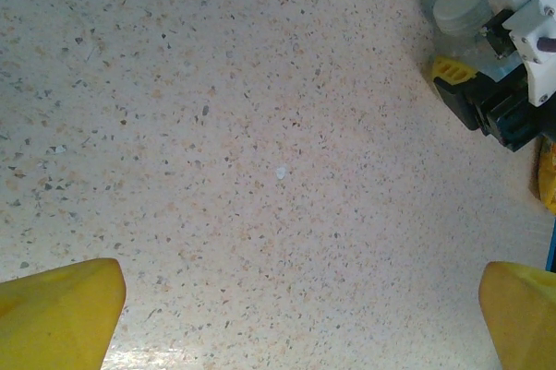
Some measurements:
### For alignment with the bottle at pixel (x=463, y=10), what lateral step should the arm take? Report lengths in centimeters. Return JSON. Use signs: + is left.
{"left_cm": -13.1}

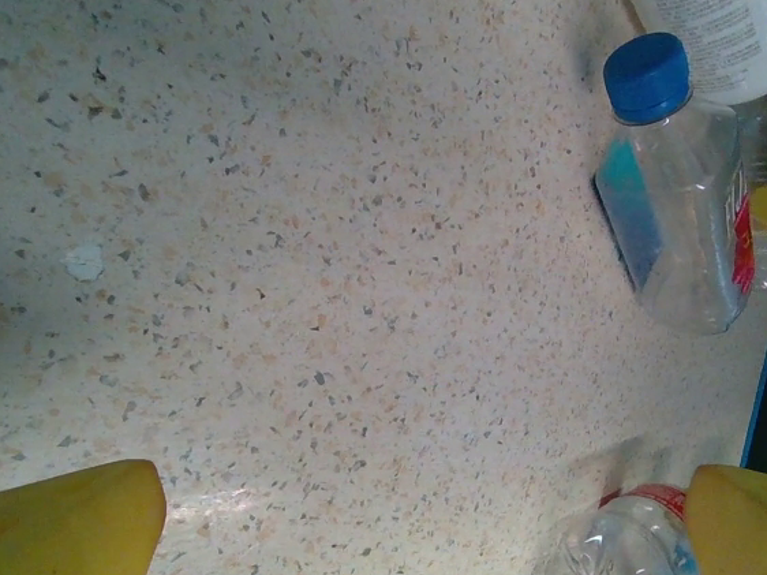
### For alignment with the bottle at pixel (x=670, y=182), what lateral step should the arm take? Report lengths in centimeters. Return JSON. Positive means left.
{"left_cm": -10.4}

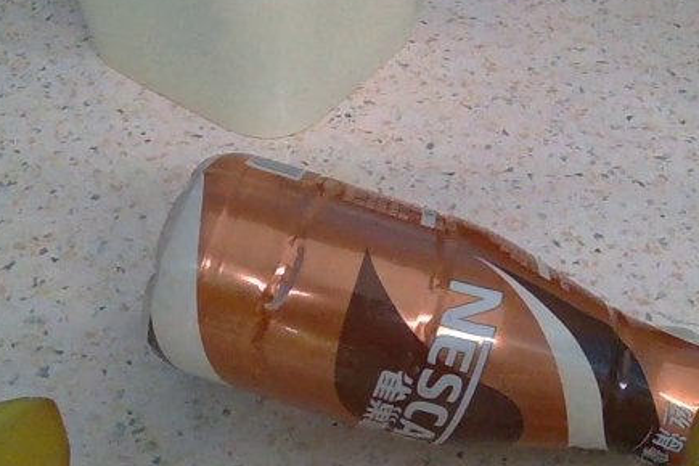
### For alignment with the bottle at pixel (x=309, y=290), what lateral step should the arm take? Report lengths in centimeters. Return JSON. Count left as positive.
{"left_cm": 1.4}

